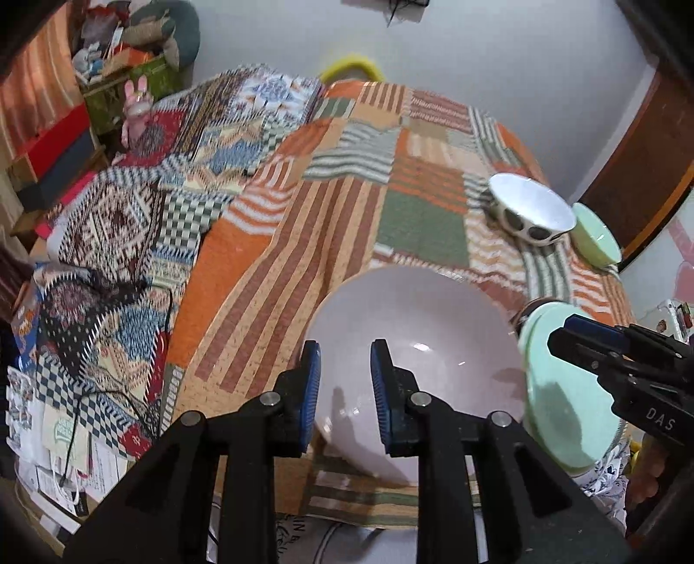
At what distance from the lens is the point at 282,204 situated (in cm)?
33.3

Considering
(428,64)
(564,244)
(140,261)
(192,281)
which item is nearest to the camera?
(192,281)

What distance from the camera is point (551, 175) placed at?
1.601 meters

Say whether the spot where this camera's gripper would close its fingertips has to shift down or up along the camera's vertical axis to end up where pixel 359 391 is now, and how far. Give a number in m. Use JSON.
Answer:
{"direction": "down", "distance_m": 0.037}

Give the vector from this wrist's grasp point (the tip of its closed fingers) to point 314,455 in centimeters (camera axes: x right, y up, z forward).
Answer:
(-2.2, -8.0, 1.7)

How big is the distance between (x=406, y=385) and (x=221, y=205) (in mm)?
426

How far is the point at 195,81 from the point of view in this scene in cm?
100.9

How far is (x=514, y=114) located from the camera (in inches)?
48.53

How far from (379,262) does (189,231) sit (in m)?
0.325

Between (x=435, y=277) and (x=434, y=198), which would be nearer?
(x=435, y=277)

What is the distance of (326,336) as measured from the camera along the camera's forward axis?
0.525 ft

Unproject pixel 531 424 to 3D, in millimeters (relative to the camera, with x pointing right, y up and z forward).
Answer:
(153, -120, 159)

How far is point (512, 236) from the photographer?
314 millimetres

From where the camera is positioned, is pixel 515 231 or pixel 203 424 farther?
pixel 515 231

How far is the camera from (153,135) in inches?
19.02

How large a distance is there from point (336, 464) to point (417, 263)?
199 mm

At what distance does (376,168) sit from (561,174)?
2.255 meters

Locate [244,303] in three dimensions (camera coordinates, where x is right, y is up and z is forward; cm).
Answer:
(-9.3, -2.1, 22.8)

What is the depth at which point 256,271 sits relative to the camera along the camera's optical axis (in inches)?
10.09

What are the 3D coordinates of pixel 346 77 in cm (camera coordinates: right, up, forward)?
(-0.9, 108.2, 112.0)

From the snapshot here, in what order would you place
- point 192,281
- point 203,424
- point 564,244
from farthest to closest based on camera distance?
point 564,244, point 192,281, point 203,424

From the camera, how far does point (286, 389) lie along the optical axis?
86mm

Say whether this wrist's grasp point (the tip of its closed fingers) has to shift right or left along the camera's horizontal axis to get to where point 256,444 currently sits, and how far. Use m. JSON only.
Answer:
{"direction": "left", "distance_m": 0.024}

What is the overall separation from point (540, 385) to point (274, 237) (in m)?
0.315

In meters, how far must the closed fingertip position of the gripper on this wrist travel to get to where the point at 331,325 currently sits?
0.035

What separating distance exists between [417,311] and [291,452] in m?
0.152
